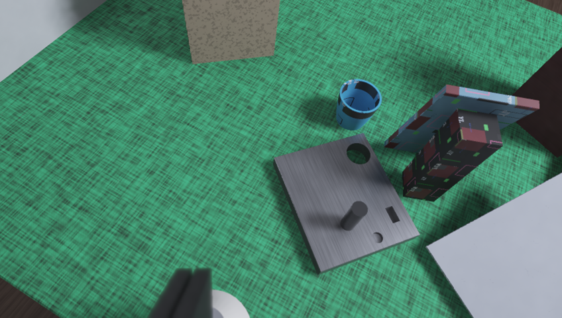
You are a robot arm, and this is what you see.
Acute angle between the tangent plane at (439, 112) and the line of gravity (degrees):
14
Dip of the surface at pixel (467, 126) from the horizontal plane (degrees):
0
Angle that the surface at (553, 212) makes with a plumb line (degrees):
63
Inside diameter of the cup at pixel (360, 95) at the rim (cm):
5
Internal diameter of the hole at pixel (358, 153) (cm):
3
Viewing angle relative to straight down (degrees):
30
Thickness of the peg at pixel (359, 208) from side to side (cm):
2
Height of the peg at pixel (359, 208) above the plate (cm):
5
